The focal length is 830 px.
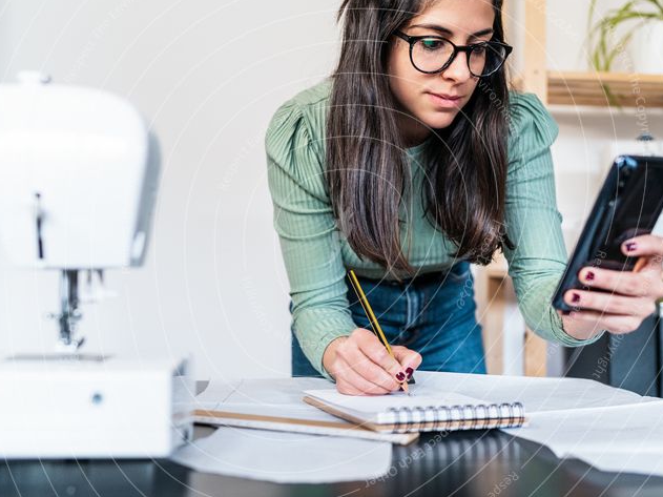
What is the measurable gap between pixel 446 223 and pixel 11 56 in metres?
0.78

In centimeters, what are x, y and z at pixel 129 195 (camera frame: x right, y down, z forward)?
(-15, -4, 61)

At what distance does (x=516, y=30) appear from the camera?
1709 millimetres

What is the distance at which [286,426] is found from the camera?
25.9 inches

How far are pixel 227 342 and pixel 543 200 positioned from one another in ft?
2.27

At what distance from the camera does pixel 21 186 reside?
23.6 inches

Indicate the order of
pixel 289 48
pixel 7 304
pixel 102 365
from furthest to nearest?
pixel 289 48 > pixel 7 304 > pixel 102 365

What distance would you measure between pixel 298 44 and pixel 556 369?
33.5 inches

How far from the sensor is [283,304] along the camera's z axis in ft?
5.42

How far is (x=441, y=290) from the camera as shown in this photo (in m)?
1.15

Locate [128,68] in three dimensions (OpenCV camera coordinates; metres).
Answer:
(-0.36, -0.32, 1.49)

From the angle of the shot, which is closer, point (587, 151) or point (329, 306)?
point (329, 306)

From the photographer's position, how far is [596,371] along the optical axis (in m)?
1.55

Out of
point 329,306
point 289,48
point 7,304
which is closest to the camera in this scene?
point 329,306

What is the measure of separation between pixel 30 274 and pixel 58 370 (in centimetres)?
82

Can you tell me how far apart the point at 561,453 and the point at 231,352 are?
95cm

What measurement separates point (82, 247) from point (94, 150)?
0.24 ft

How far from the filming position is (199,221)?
5.05 feet

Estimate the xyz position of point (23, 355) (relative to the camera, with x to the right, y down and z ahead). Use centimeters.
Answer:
(-23, 8, 61)

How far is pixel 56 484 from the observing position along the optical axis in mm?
535

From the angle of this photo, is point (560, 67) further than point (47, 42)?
Yes

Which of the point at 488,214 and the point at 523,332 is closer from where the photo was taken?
the point at 488,214

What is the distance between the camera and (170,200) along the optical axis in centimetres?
152
